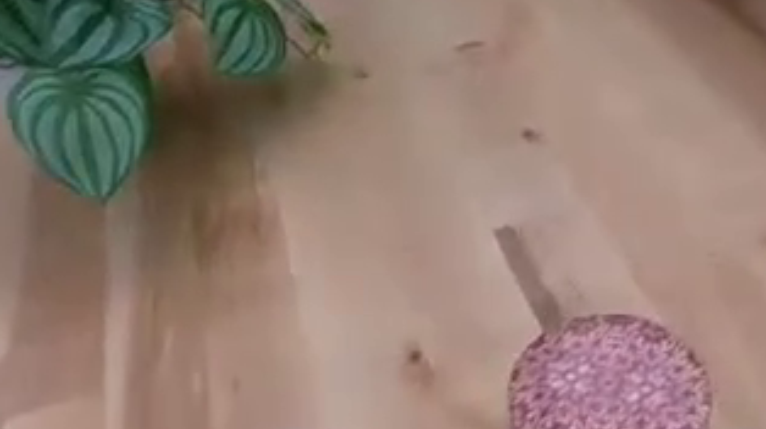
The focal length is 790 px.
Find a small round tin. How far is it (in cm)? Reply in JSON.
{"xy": [611, 413], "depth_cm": 23.6}
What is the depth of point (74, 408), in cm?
32.6
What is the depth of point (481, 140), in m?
0.40
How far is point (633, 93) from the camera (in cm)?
40.1
